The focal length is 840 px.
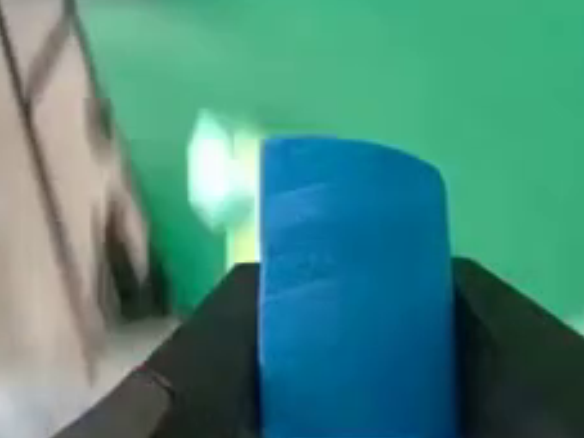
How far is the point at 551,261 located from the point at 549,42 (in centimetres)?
8.4

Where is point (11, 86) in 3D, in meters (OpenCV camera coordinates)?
(-0.971, -0.459, 2.816)

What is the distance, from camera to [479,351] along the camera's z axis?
0.084 metres

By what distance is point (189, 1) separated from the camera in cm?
50.5

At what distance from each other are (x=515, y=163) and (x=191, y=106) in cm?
23.3

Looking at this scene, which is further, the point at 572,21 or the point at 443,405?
the point at 572,21

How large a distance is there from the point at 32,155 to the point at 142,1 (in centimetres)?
227.5

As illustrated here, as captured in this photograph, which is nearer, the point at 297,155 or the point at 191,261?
the point at 297,155

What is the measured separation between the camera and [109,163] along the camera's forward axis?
58.6 cm

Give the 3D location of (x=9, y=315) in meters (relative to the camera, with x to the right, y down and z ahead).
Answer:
(-0.977, 0.328, 2.862)

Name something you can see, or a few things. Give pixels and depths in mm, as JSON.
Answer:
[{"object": "blue block", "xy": [351, 292], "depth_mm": 86}]

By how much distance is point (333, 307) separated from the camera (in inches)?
3.38

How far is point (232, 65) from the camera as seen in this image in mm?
473

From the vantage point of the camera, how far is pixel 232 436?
0.067 m

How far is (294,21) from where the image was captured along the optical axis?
1.413ft

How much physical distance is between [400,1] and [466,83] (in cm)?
5.5

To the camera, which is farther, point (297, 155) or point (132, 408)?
point (297, 155)

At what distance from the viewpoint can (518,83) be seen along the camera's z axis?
0.331m
